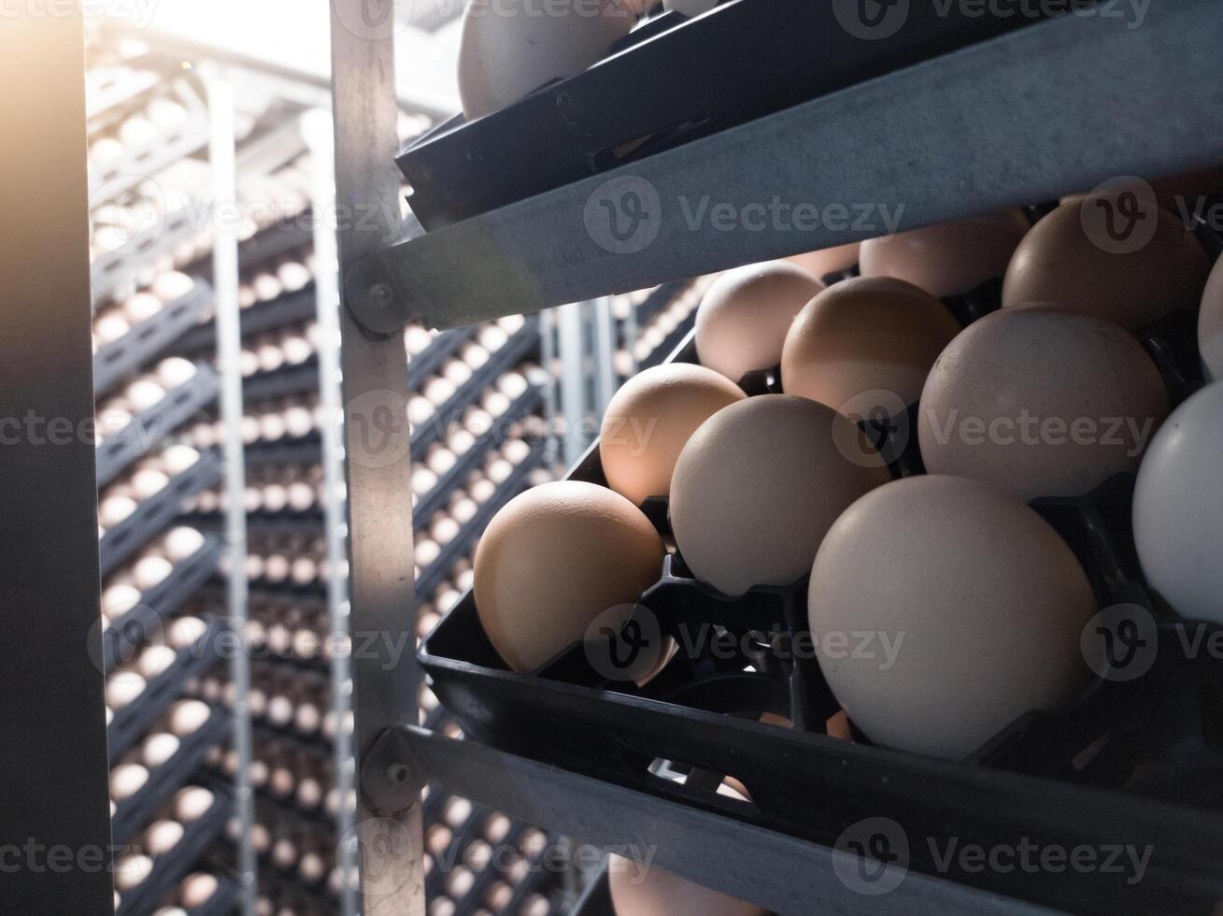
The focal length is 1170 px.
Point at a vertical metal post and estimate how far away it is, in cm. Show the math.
Position in the image: (234, 447)
Edge pixels: (210, 67), (248, 911)
Apparent size = √((248 - 210)² + (911 - 67)²) = 845 px
Actual size ≈ 111.5 cm
Depth = focal length · actual size / apparent size = 1170 · 111.5 / 845 = 154.4 cm
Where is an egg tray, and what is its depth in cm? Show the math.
Position in the image: (157, 512)
Edge pixels: (99, 564), (219, 456)
Apparent size = √((219 - 99)² + (564 - 456)²) = 161 px
Actual size ≈ 21.5 cm
Depth = focal length · actual size / apparent size = 1170 · 21.5 / 161 = 156.2 cm
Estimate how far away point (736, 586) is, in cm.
71.8
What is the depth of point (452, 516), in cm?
179.7
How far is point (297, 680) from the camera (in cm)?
183.1
